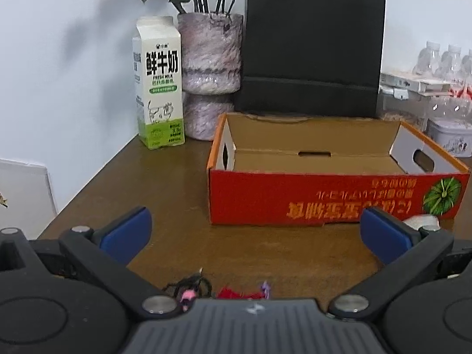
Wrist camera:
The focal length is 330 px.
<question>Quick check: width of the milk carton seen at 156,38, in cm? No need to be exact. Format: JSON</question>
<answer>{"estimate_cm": 8}</answer>
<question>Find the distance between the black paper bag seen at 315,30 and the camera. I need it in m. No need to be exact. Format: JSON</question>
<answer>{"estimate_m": 0.56}</answer>
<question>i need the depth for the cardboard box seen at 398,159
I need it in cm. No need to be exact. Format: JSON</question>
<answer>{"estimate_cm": 54}</answer>
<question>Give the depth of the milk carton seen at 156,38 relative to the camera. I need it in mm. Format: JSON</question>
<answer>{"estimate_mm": 518}</answer>
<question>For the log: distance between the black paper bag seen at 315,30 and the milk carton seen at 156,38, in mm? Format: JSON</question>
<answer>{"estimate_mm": 275}</answer>
